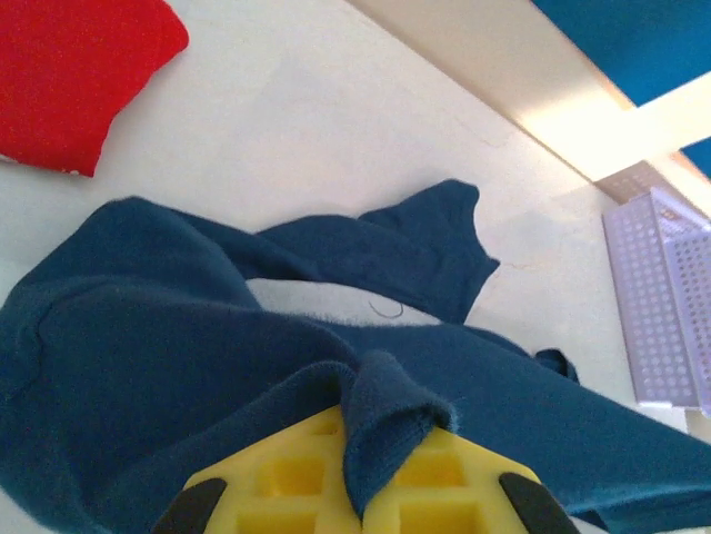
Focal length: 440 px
* **larger camera distance the spot at (333, 493) or the spot at (277, 210):** spot at (277, 210)
* **depth at the spot at (391, 250) (m):** 0.408
* **viewer distance to the spot at (154, 108) (m):** 0.329
* **camera-to-spot at (633, 119) distance (m):** 0.609
* **range to the spot at (234, 221) (m):** 0.343
* **the spot at (31, 26) z distance from camera (m):** 0.263
